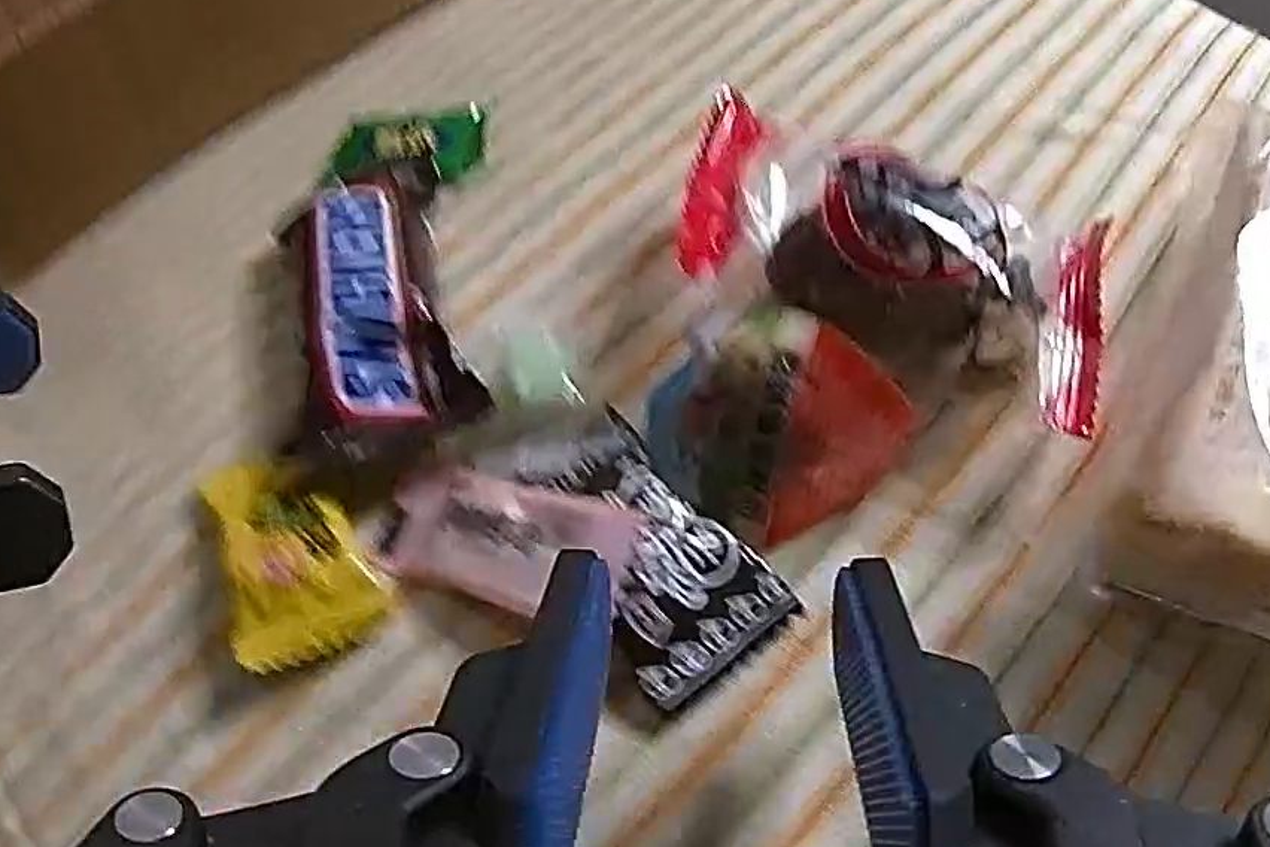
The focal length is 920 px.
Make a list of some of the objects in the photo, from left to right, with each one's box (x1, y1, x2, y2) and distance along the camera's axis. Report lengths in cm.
- yellow candy packet: [198, 461, 394, 673]; 14.2 cm
- green candy packet: [325, 103, 486, 189]; 20.9 cm
- black candy wrapper: [477, 412, 802, 714]; 14.3 cm
- red clear snack package: [675, 85, 1042, 409]; 15.4 cm
- red clear snack package: [1037, 218, 1113, 441]; 15.9 cm

